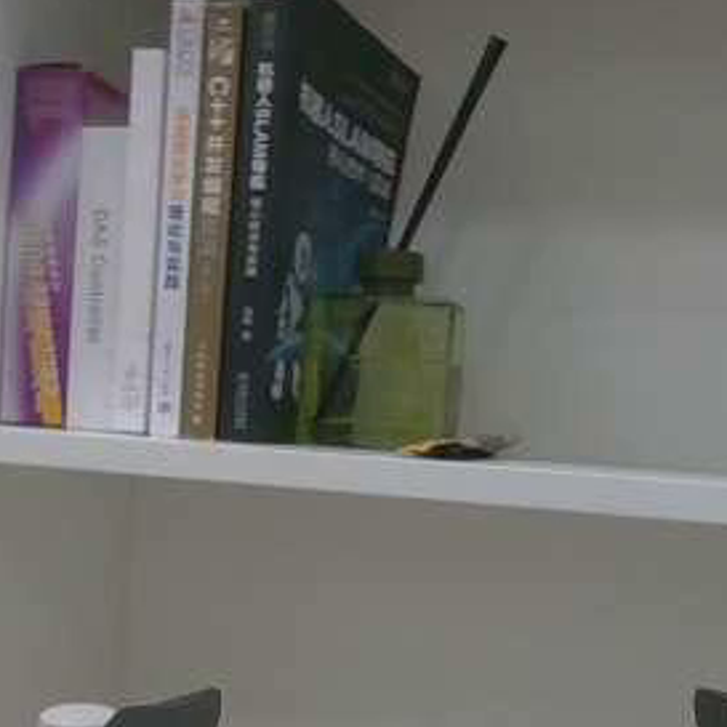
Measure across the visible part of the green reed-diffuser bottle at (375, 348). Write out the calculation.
True span: about 8.9 cm
Edge pixels: (307, 346), (458, 352)
Apparent span = sqrt((458 - 307)^2 + (352 - 346)^2) = 151 px
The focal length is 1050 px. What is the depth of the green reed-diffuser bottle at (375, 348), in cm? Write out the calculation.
Distance = focal length * true span / apparent span = 1050 * 8.9 / 151 = 61.9 cm
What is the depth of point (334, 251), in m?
0.645
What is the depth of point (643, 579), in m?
0.701
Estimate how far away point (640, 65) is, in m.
0.690
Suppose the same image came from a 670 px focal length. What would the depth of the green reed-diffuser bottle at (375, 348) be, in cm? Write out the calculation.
Distance = focal length * true span / apparent span = 670 * 8.9 / 151 = 39.5 cm
